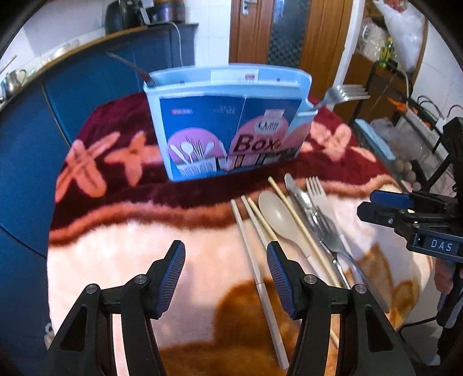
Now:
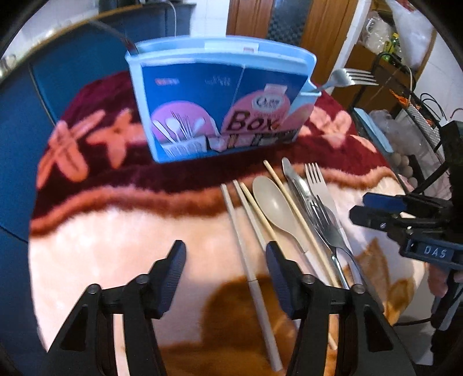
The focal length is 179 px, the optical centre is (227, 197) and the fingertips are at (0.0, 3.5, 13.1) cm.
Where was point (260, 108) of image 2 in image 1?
[262, 131]
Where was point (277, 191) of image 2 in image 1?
[280, 203]
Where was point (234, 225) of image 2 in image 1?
[243, 235]
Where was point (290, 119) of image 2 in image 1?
[289, 139]
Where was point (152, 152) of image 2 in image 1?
[167, 172]
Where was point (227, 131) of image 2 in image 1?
[234, 152]
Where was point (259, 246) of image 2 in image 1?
[265, 253]
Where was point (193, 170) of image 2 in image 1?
[204, 187]
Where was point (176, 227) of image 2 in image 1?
[191, 238]
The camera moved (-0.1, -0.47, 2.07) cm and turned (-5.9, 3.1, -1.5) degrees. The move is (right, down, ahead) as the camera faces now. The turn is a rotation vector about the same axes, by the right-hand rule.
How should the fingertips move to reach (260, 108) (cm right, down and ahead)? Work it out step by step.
In image 1: (262, 131)
Lens distortion: too large to triangulate
Depth ≈ 13.3 cm
Right of the camera ≈ 2.7 cm
Down from the camera ≈ -7.4 cm
From the fingertips = (right, down, depth) − fingertips = (2.7, -7.4, 13.3) − (0.0, 3.5, 13.1) = (2.7, -10.9, 0.2) cm
Between the fingers? no
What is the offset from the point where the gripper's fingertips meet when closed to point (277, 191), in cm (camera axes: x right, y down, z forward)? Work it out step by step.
In image 1: (280, 203)
Lens distortion: small
With the camera's turn undone = (280, 203) rotated by (5.9, -3.1, 1.5) degrees = (270, 186)
Shift in x = 270 − 277 = -7 px, too small to triangulate
Depth ≈ 16.3 cm
Right of the camera = (x − centre x) × depth ÷ focal length = (277 − 227) × 16.3 ÷ 179 = 4.6 cm
Down from the camera = (y − centre y) × depth ÷ focal length = (191 − 197) × 16.3 ÷ 179 = -0.5 cm
From the fingertips = (right, down, depth) − fingertips = (4.6, -0.5, 16.3) − (0.0, 3.5, 13.1) = (4.6, -4.0, 3.2) cm
Between the fingers? no
